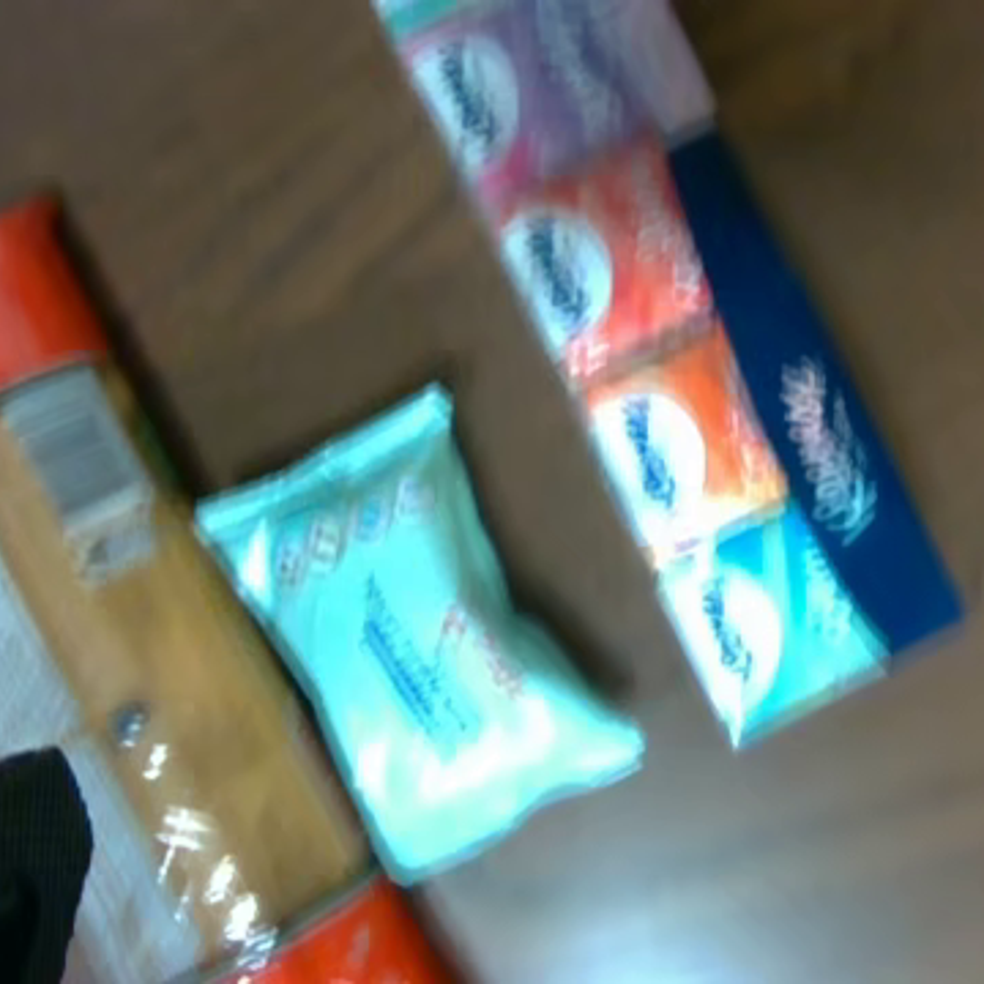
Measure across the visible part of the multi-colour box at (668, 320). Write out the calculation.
Physical size ≈ 6.8 cm
Edges: (562, 372), (788, 263)
Size in pixels = sqrt((788 - 562)^2 + (372 - 263)^2) = 251 px
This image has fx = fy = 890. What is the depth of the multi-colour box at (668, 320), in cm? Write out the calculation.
Distance = focal length * physical size / size in pixels = 890 * 6.8 / 251 = 24.1 cm
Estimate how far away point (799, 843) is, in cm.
29.5
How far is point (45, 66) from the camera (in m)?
0.29
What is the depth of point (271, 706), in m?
0.27
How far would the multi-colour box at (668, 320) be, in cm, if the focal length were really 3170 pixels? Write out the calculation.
Distance = focal length * physical size / size in pixels = 3170 * 6.8 / 251 = 85.9 cm
